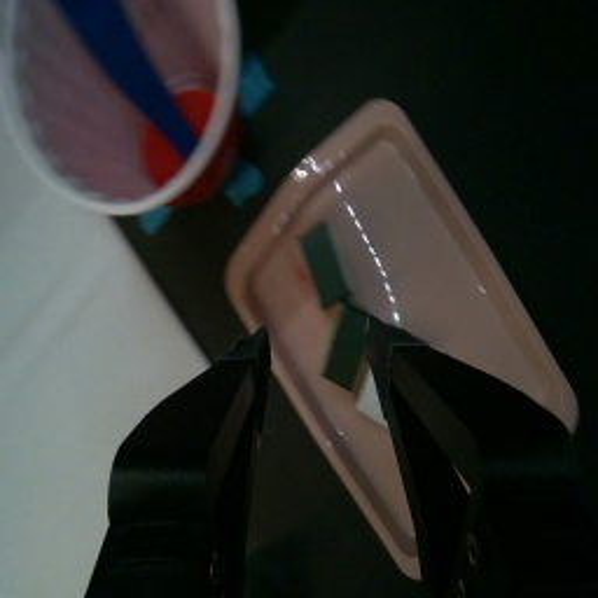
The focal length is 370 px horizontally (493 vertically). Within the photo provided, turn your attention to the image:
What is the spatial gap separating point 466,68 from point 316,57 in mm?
101

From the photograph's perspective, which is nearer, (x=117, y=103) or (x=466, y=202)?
(x=117, y=103)

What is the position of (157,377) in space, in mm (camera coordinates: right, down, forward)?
(-103, 41, 260)

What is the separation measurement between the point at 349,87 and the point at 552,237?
15.8 centimetres

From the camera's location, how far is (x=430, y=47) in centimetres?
24.5

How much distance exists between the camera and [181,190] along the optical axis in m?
0.154

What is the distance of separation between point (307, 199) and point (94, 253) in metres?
0.154

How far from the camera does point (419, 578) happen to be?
0.836 ft

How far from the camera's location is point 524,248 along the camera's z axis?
24.8 cm

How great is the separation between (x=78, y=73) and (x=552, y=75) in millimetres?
285

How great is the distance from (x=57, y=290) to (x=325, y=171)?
0.202 m

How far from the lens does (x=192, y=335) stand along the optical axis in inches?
10.15

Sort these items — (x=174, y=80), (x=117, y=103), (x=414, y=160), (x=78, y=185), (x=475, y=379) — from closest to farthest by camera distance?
(x=475, y=379), (x=78, y=185), (x=117, y=103), (x=174, y=80), (x=414, y=160)

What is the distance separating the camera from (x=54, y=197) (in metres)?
0.258

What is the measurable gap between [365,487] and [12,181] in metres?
0.298

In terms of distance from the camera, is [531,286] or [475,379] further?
[531,286]

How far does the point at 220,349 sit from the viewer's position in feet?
0.845

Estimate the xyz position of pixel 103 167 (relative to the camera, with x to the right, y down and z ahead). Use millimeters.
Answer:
(-94, -47, 173)

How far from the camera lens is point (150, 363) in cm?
26.0

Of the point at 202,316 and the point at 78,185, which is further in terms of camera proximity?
the point at 202,316

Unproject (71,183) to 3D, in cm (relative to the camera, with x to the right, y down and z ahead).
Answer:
(-9.3, -3.5, 14.6)

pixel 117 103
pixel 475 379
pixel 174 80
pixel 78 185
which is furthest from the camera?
pixel 174 80

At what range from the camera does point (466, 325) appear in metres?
0.250
